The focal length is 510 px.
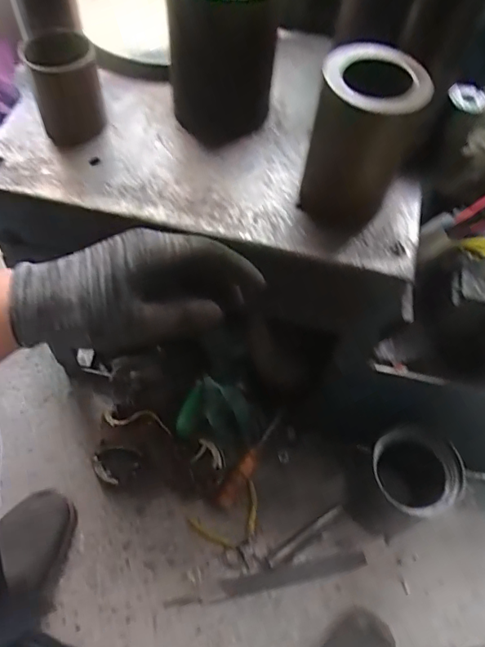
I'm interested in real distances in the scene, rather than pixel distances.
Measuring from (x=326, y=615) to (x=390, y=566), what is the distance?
0.395 ft

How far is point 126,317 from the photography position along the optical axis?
347 mm

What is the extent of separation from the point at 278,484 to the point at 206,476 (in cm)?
12.0

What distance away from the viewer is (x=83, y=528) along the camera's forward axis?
751 millimetres

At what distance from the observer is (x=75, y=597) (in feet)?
2.360

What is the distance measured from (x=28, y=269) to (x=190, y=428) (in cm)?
49.0

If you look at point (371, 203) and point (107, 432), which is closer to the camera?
point (371, 203)

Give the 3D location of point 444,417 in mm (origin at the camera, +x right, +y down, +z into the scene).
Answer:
(265, 123, 664)

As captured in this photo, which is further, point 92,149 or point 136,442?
point 136,442

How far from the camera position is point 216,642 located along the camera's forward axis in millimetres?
691

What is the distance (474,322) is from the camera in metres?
0.599

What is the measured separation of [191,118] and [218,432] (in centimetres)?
46.8

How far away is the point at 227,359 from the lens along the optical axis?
790mm

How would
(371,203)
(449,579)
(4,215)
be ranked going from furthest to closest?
1. (449,579)
2. (4,215)
3. (371,203)

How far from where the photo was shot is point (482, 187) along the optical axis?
660 millimetres

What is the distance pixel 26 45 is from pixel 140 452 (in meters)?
0.532

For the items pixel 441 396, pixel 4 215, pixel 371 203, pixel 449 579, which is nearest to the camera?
pixel 371 203

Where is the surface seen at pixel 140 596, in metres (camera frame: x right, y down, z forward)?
(-0.143, 0.385, 0.714)

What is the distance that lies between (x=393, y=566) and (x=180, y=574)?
314 millimetres

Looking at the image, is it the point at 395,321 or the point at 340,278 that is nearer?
the point at 340,278

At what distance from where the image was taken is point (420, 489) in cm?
83.1

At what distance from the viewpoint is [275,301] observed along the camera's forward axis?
21.74 inches

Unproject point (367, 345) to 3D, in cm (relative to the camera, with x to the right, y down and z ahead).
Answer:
(15.1, 2.7, 61.1)
